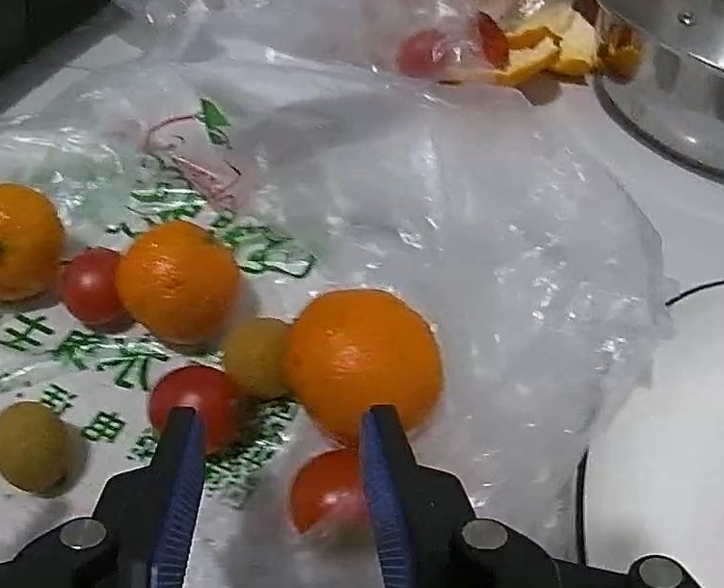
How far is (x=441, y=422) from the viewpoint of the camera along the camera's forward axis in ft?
0.51

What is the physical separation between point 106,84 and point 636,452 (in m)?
0.26

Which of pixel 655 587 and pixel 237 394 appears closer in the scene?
pixel 655 587

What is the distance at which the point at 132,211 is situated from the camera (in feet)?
0.80

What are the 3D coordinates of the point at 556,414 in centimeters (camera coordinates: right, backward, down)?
(5.1, -14.7, 3.1)

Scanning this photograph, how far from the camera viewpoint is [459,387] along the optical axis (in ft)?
0.52

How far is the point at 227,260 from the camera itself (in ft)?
0.62

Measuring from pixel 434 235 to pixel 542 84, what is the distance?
209 millimetres

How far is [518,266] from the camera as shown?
171 millimetres

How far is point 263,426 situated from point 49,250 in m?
0.10

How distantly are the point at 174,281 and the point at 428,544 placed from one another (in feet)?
0.40

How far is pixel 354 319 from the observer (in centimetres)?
15.2

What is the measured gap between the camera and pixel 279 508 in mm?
159

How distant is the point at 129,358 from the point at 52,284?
55 millimetres

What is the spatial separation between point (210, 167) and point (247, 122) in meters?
0.03

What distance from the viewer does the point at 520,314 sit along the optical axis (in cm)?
16.5

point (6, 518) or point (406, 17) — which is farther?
point (406, 17)

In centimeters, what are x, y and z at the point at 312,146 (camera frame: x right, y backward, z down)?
(-1.8, -21.6, -5.5)

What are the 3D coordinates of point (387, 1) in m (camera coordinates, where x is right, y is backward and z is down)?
(0.016, -0.279, -0.149)

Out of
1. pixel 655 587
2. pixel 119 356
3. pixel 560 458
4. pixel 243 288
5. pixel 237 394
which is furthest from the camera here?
pixel 243 288

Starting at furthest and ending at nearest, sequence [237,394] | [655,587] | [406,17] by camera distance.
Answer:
[406,17], [237,394], [655,587]

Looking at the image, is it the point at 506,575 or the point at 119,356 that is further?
the point at 119,356

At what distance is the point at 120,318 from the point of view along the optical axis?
203mm
